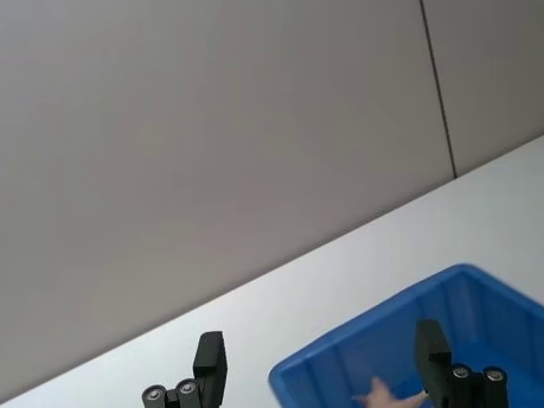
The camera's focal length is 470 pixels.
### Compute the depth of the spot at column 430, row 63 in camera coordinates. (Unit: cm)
I'd estimate 58.0 cm.

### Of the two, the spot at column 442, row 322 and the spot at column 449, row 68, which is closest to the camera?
The spot at column 442, row 322 is in front.

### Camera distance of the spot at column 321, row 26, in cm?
Close to 52.0 cm.

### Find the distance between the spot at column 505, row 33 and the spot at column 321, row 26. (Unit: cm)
Somewhere around 27.1 cm.

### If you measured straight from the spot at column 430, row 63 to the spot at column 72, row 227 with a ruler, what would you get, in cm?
It comes to 46.2 cm.

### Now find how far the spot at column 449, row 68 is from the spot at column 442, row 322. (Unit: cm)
approx 37.0 cm

